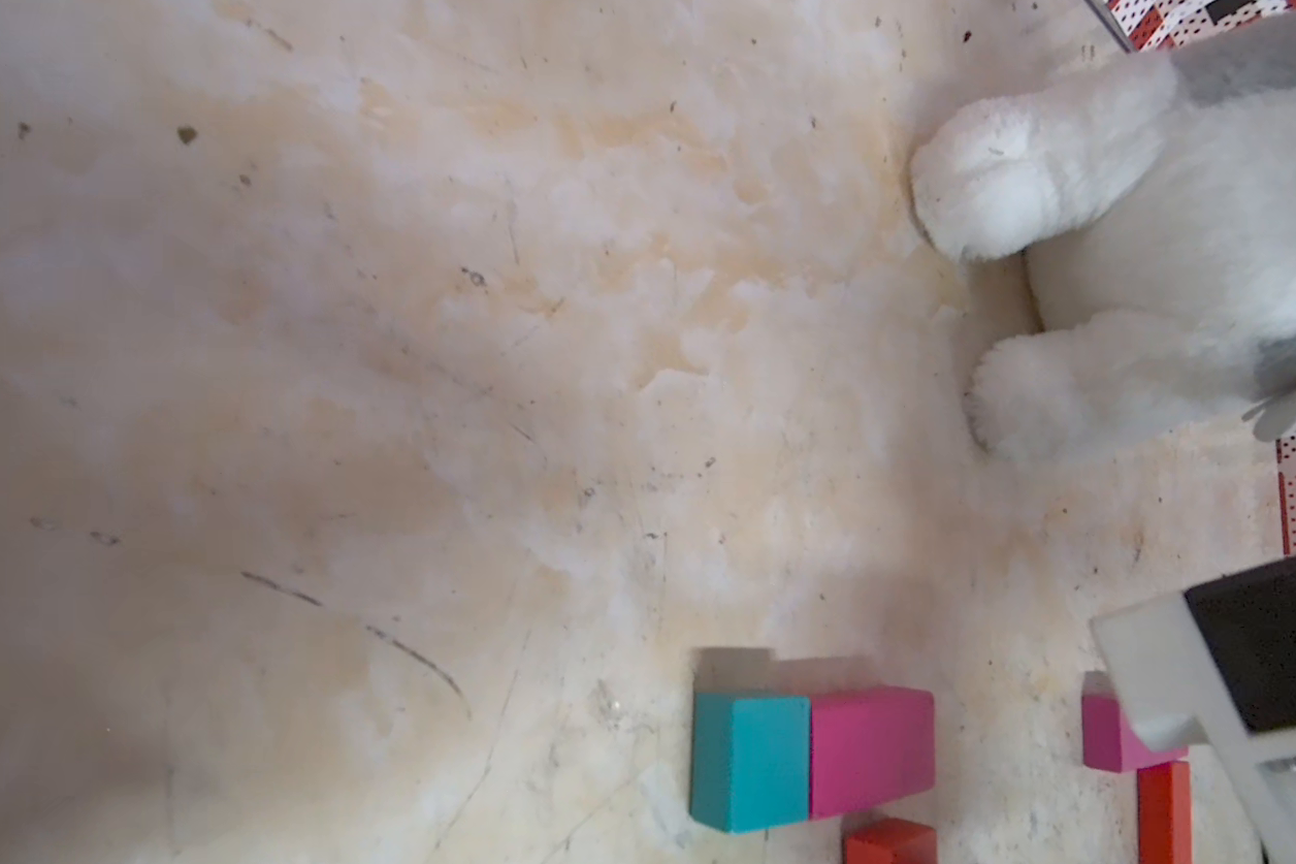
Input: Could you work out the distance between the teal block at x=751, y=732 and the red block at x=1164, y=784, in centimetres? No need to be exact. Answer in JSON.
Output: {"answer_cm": 30}
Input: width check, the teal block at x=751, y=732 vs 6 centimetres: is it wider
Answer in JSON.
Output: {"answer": false}
